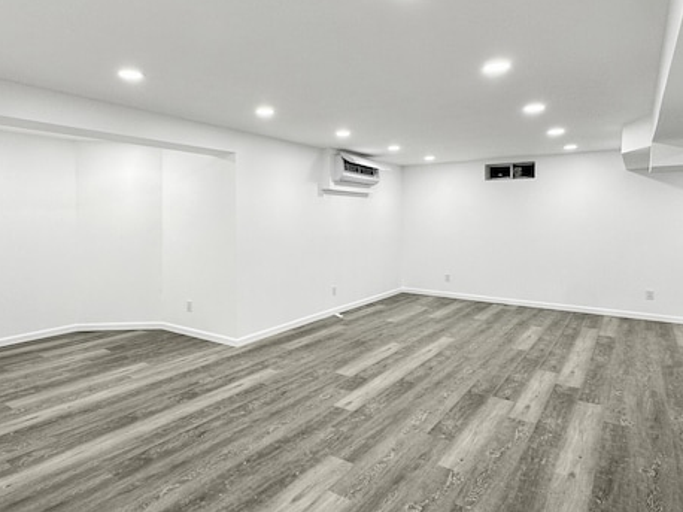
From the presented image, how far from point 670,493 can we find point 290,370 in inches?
112

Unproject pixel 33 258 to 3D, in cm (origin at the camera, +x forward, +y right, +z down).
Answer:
(510, -382, 4)

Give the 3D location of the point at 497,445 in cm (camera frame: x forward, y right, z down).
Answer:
(287, 99, 122)

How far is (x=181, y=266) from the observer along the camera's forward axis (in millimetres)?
5525

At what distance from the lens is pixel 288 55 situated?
276cm

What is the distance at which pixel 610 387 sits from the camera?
398 cm

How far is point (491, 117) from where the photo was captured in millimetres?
4565

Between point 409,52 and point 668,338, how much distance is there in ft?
16.8

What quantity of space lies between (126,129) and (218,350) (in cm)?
250

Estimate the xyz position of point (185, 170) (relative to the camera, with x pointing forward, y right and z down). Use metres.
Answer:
(5.39, -1.96, -1.06)

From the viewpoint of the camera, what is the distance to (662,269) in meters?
6.64

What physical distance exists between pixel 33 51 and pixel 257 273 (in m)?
3.25

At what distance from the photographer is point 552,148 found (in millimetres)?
6618

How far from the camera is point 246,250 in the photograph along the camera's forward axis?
16.8ft

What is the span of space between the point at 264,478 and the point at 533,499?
1.42 meters

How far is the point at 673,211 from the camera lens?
655 centimetres

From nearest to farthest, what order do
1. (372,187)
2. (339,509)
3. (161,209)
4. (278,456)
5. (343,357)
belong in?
(339,509) < (278,456) < (343,357) < (161,209) < (372,187)

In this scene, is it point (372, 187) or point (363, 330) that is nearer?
point (363, 330)

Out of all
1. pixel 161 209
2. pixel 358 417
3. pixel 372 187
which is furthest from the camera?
pixel 372 187

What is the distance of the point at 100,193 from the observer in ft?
18.2

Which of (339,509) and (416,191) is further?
(416,191)

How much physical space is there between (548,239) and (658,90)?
444cm
